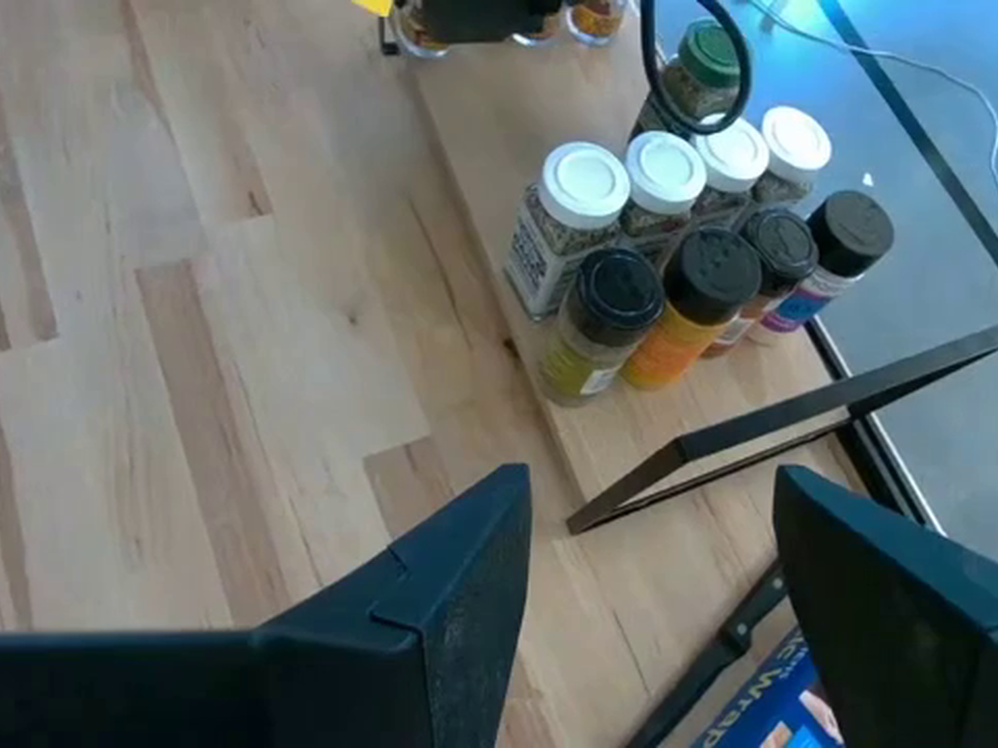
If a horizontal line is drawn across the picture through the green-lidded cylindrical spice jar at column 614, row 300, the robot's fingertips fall below it.
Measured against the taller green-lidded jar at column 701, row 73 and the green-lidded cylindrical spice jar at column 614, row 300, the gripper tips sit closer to the green-lidded cylindrical spice jar.
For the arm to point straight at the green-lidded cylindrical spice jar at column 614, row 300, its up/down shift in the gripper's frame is 2.1 cm down.
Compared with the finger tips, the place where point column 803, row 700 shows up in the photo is lower.
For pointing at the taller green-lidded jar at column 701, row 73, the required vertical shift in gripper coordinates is up.
